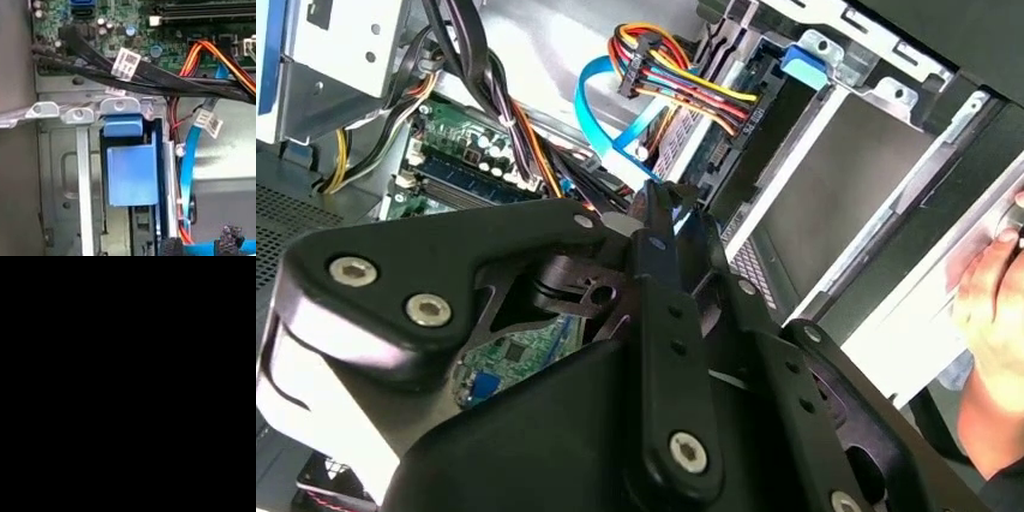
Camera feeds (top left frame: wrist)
What's the distance to pixel (x=151, y=198) from the camera position? 20.8 cm
What is the true 3D distance from pixel (x=254, y=219) to pixel (x=144, y=212)? 17.8 cm
What is the distance between the camera and pixel (x=144, y=212)? 21.3 cm
Can you measure pixel (x=68, y=67) to pixel (x=11, y=36)? 4.0 cm
What is the distance between the camera and pixel (x=254, y=219)? 36.3 cm
